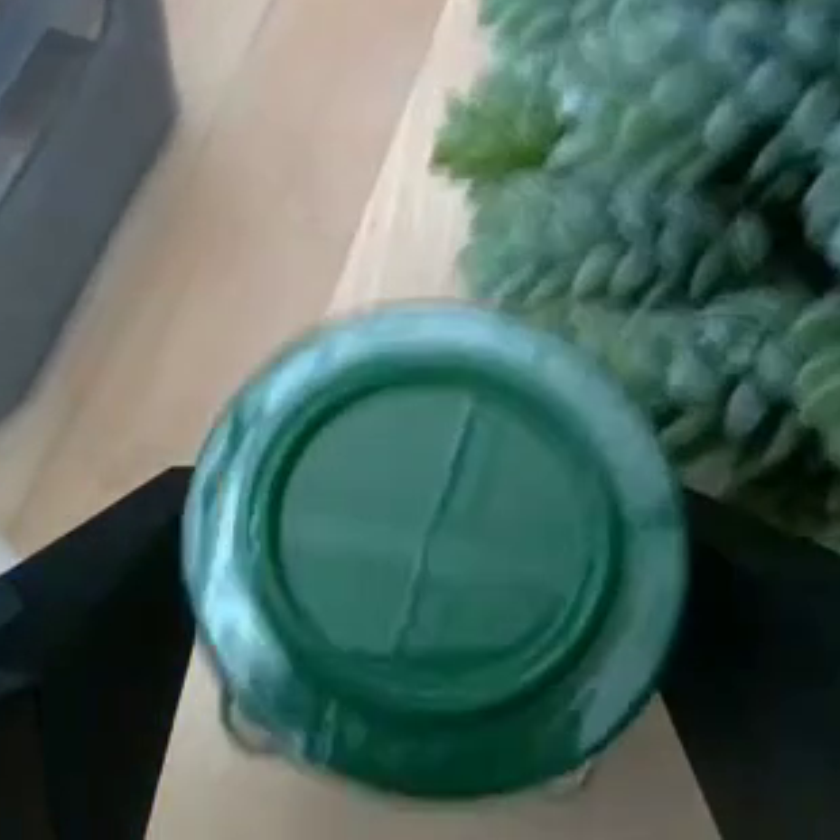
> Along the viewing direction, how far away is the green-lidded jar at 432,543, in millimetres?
75mm.
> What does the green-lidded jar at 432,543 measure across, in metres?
0.044m.
